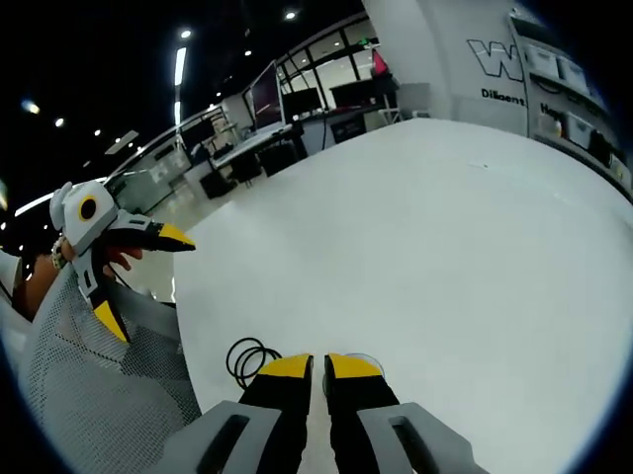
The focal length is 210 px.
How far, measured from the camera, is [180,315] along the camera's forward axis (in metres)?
0.236

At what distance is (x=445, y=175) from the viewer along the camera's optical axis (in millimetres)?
316

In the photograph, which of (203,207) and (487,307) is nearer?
(487,307)

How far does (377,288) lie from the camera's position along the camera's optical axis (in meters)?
0.189

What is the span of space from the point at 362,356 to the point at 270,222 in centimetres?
26.8

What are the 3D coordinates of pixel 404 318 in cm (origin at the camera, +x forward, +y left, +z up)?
(15.8, -7.1, -5.6)

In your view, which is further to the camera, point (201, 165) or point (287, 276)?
point (201, 165)

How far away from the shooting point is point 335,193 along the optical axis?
1.189 feet

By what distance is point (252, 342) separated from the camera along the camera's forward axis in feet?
0.594

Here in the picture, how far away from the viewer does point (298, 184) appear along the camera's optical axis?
17.72 inches

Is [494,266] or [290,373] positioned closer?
[290,373]

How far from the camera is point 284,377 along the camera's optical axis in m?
0.076

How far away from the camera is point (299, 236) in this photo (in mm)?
291

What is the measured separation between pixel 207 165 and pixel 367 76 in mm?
2973

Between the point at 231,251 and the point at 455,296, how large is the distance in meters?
0.309

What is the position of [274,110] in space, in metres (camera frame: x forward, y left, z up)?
(0.557, 0.145, 0.460)

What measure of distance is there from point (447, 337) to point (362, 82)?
3.233 meters
